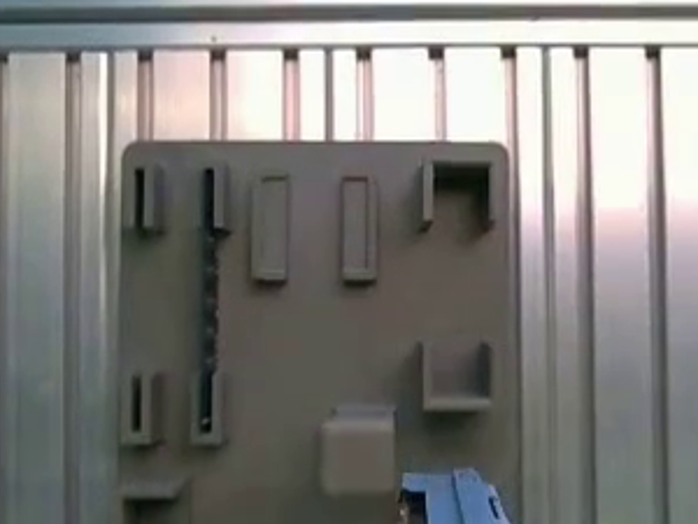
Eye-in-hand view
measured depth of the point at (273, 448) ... 48.9 centimeters
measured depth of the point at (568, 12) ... 50.6 centimeters
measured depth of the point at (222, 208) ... 47.6 centimeters
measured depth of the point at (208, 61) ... 51.1 centimeters
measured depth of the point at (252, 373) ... 49.1 centimeters
